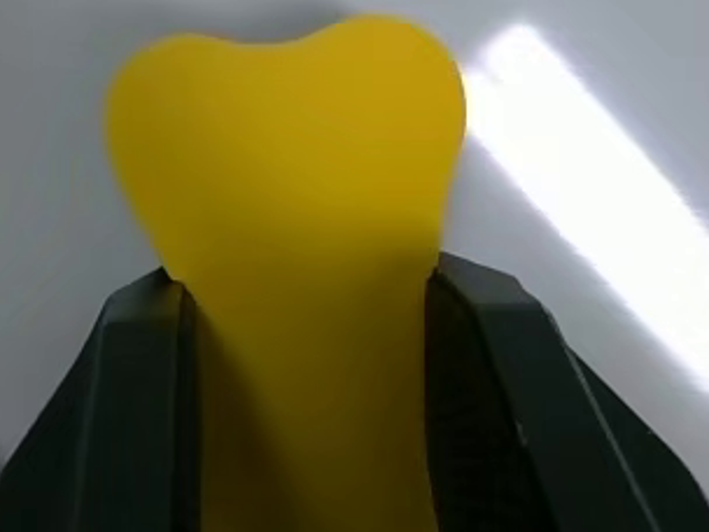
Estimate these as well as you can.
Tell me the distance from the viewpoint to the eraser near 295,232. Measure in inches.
That's 3.5 inches.

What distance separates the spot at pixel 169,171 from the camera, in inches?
About 3.4 inches.

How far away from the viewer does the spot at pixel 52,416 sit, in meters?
Approximately 0.070 meters.

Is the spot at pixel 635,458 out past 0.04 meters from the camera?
yes

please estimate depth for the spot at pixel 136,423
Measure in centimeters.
6.9 centimeters, roughly.

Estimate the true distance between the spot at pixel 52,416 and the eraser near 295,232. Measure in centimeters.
~3.0 centimeters

